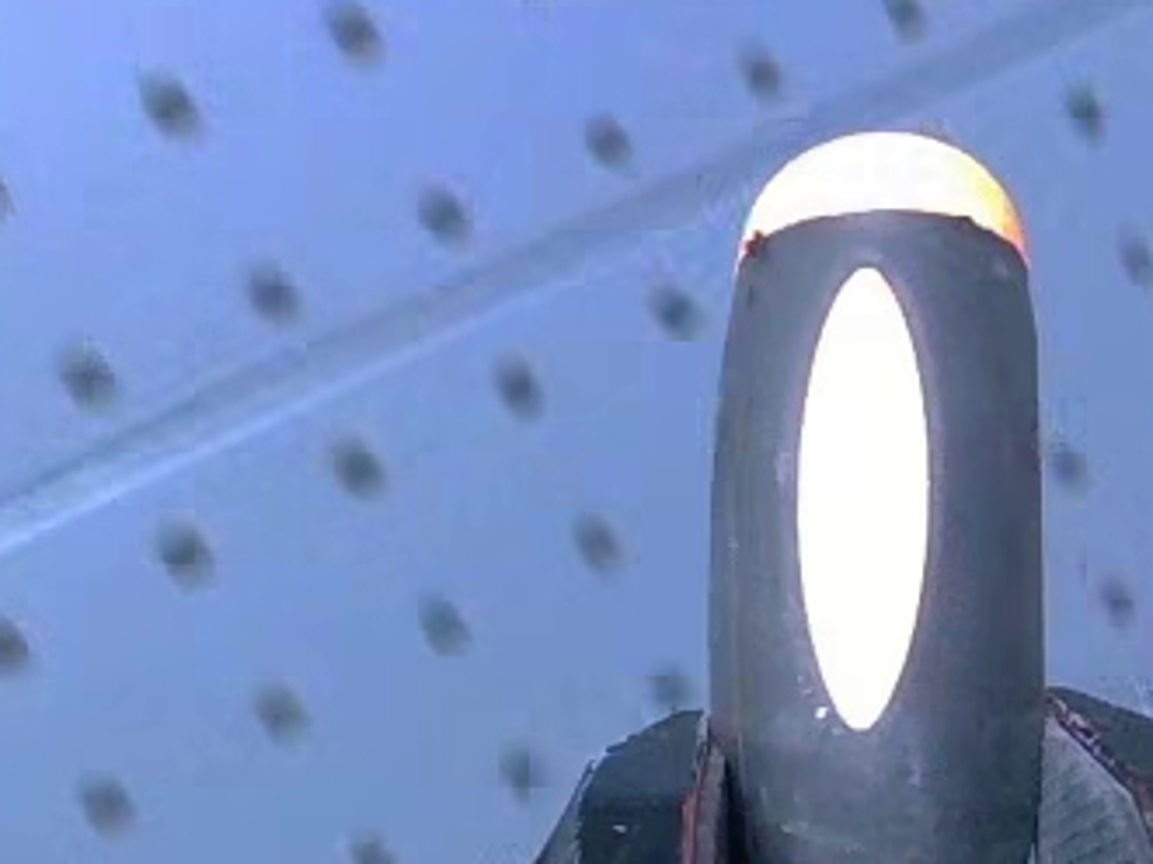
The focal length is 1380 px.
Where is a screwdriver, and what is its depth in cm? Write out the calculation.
Pixel: (879, 611)
Endpoints: (733, 792), (1036, 792)
Size in the image = 1036 − 733 = 303 px
True size ≈ 2.0 cm
Distance from the camera = focal length × true size ÷ size in the image = 1380 × 2.0 ÷ 303 = 9.1 cm
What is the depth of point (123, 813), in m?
0.173
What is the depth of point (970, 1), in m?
0.195
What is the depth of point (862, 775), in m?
0.088
